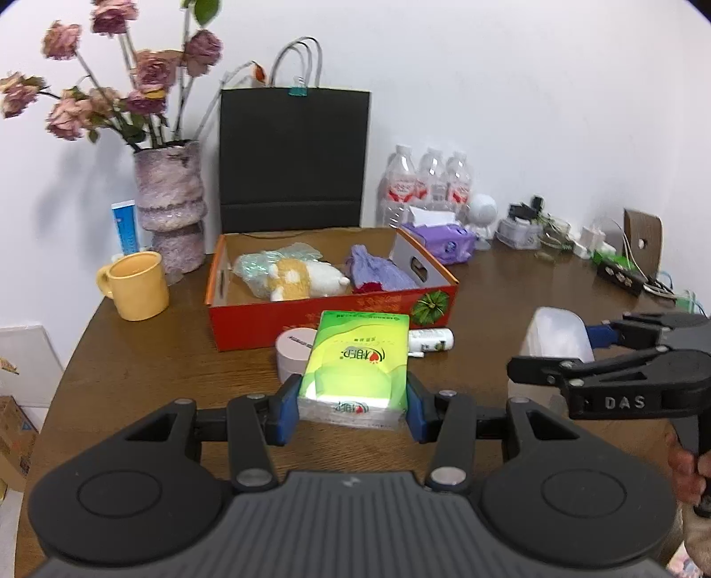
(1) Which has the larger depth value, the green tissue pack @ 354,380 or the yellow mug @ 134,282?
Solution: yellow mug
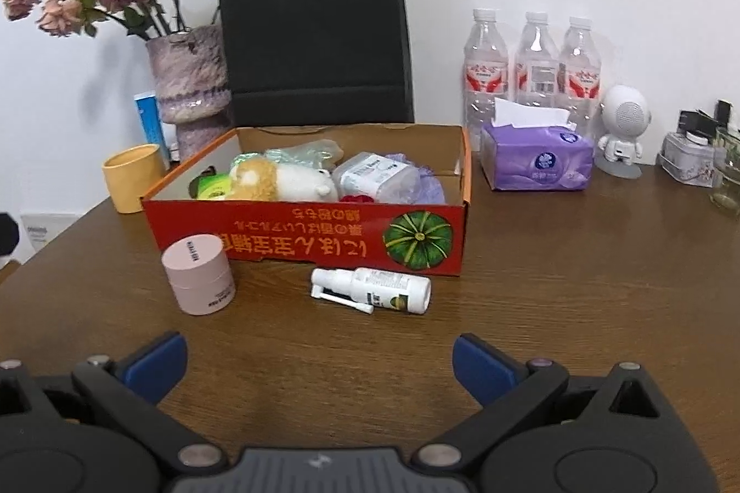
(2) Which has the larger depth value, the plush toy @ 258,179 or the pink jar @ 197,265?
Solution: plush toy
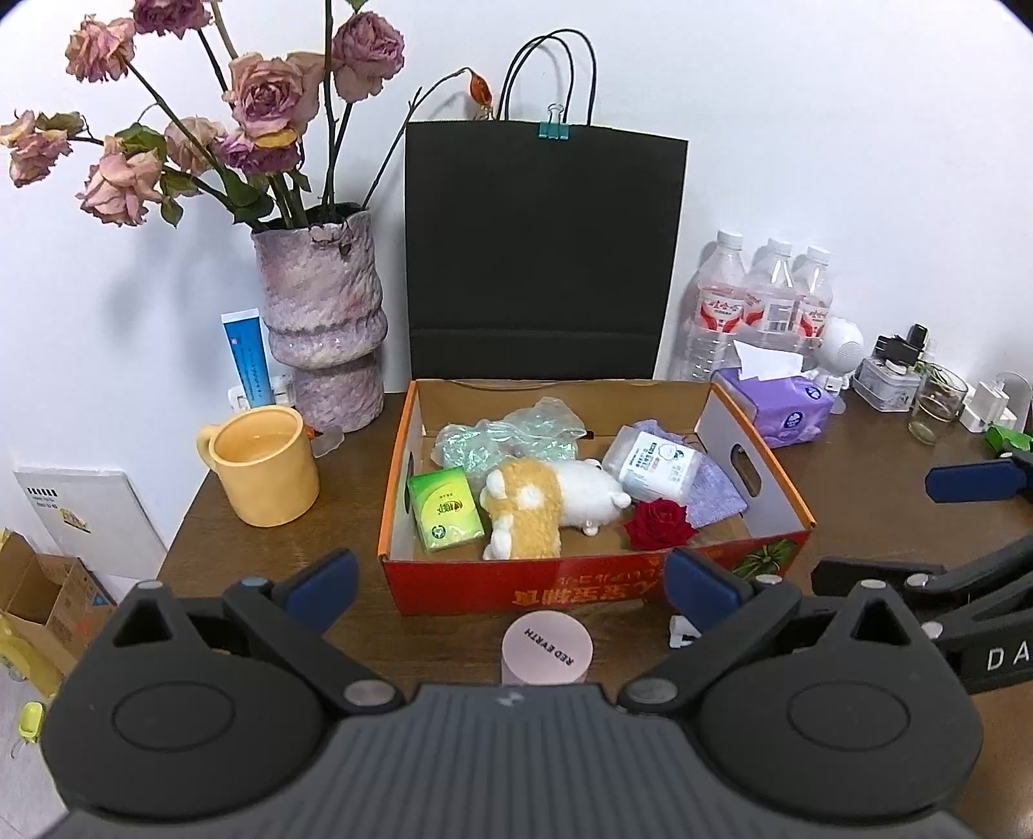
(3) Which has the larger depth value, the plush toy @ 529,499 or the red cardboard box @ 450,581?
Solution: plush toy
